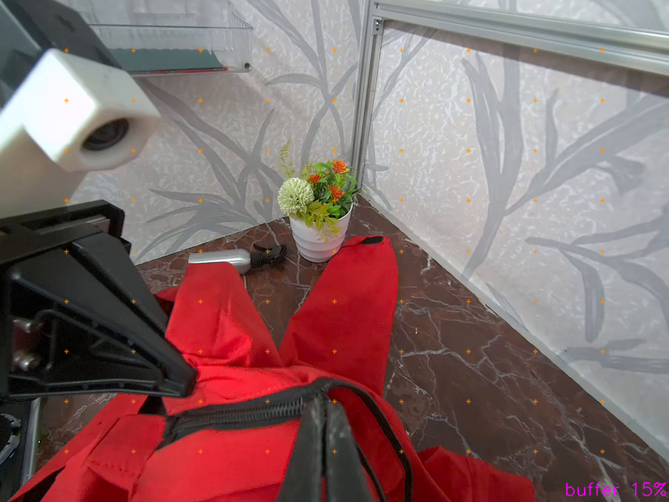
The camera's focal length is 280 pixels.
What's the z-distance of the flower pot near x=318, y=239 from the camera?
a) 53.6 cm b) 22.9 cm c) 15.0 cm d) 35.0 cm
a
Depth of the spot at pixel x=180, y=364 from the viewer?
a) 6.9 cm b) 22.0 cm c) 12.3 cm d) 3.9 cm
c
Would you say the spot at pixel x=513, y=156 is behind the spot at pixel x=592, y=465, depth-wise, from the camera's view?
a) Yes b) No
a
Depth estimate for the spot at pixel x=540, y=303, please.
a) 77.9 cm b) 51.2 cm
b
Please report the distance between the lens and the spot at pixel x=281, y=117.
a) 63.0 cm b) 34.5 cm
a
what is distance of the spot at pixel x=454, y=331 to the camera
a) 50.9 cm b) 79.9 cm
a
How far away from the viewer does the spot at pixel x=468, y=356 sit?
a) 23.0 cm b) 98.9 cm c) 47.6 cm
c
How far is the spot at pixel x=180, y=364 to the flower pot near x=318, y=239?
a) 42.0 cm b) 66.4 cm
a
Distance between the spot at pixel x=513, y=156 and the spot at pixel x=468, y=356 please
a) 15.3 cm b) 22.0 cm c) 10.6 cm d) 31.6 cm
d
